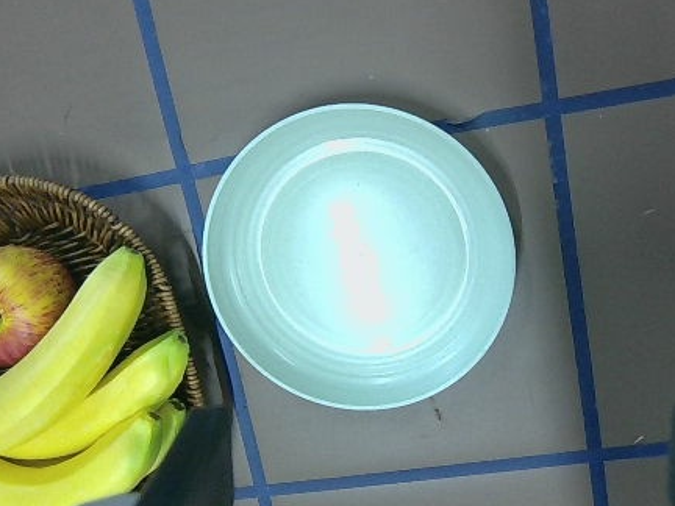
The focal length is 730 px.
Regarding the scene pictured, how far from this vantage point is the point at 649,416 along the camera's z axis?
472 mm

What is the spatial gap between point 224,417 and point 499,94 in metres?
0.340

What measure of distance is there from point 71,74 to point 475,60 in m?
0.257

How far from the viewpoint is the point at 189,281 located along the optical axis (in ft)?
1.654

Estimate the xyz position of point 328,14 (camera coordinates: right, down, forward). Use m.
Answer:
(-0.005, -0.144, 0.441)

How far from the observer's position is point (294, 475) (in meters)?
0.531

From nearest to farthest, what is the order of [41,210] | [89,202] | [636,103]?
[636,103] < [89,202] < [41,210]

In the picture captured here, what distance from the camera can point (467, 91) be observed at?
43.8cm

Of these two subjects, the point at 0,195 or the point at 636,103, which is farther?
the point at 0,195

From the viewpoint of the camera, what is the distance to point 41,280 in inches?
18.12

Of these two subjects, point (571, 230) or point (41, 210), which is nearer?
point (571, 230)

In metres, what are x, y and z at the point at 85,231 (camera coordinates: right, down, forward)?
(-0.163, -0.014, 0.490)

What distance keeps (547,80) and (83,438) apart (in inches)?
14.18

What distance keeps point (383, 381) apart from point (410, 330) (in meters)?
0.039

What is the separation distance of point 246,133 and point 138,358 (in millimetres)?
154

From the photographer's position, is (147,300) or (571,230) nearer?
(571,230)

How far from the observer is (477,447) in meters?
0.500

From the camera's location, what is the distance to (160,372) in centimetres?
45.6

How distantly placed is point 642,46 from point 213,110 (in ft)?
0.868

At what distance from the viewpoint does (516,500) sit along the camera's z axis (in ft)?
1.659

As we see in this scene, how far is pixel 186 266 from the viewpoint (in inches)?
19.73

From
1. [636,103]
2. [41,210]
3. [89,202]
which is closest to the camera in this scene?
[636,103]

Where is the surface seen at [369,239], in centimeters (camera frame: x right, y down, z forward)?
(2.1, -0.9, 46.8)
